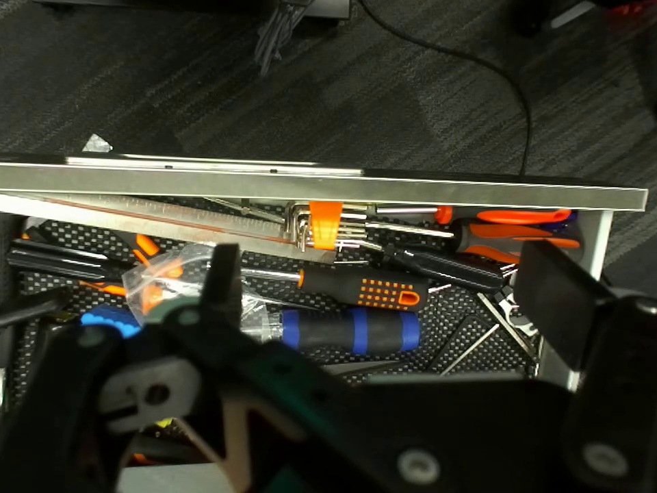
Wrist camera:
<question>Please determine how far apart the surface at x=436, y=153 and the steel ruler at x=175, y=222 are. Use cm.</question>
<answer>97.3 cm.</answer>
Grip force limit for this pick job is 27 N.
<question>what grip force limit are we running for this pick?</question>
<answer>The grip force limit is 27 N.</answer>
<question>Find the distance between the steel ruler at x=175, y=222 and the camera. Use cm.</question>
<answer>36.9 cm.</answer>
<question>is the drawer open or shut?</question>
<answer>open</answer>
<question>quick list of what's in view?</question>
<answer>drawer, screwdrivers, hex keys, ruler, plastic bag, cable, carpet, gripper</answer>
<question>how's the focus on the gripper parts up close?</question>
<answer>blurry, out of focus</answer>
